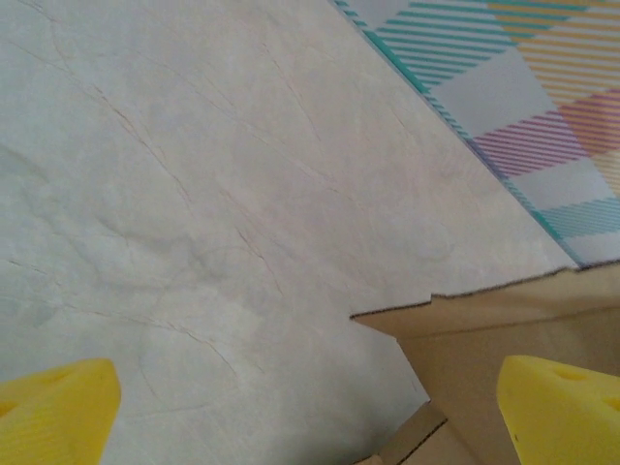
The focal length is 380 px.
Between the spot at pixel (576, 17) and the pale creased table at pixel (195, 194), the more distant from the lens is the spot at pixel (576, 17).
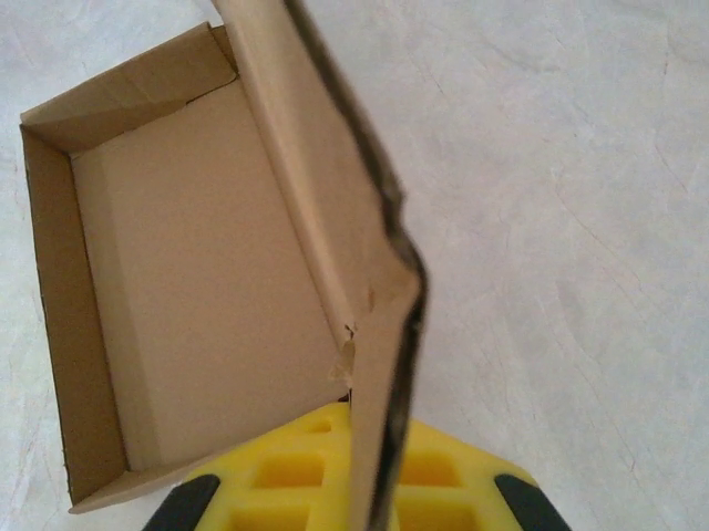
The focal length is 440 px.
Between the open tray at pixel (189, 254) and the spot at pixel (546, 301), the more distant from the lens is the open tray at pixel (189, 254).
